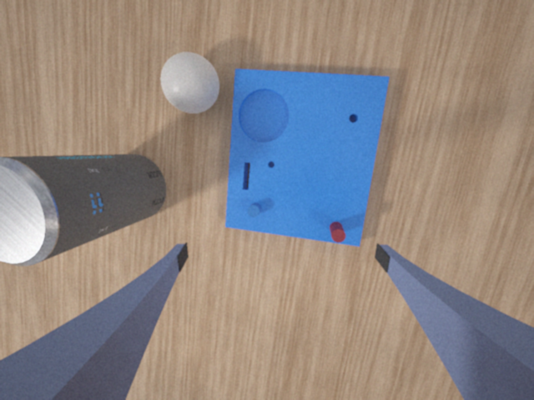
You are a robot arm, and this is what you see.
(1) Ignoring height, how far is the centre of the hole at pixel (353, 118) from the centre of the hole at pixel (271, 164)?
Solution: about 7.6 centimeters
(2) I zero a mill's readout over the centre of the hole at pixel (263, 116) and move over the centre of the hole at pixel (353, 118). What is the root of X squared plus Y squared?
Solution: about 7.3 centimeters
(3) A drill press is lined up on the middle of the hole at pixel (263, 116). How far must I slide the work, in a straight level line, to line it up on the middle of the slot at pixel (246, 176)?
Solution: about 5.3 centimeters
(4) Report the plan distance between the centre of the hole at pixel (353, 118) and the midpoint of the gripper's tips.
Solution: about 8.9 centimeters
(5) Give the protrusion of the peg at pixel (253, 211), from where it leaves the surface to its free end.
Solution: about 1.1 centimeters
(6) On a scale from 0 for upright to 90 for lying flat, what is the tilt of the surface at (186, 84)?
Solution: about 68 deg
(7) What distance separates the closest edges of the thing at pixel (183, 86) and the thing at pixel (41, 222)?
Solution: about 6.1 centimeters
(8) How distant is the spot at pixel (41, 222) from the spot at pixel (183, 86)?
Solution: about 12.7 centimeters
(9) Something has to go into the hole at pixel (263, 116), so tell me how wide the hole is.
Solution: about 4.3 centimeters
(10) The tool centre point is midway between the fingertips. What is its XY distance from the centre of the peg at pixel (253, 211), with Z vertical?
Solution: about 3.4 centimeters
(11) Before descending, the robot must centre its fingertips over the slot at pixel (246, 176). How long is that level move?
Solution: about 5.2 centimeters
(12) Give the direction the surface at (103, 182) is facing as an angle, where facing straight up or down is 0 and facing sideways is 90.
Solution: about 90 deg
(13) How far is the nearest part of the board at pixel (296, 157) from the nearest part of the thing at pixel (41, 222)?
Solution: about 6.6 centimeters
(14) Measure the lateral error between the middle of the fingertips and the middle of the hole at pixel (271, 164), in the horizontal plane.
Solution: about 4.5 centimeters
